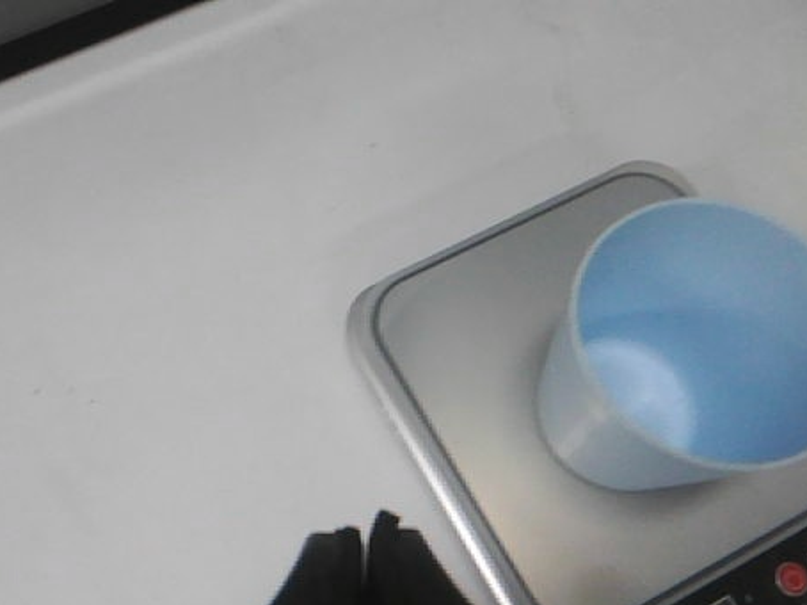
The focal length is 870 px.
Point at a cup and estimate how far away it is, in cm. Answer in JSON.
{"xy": [706, 351], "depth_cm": 28.2}
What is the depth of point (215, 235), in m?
0.36
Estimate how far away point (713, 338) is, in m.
0.28
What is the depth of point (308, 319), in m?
0.35
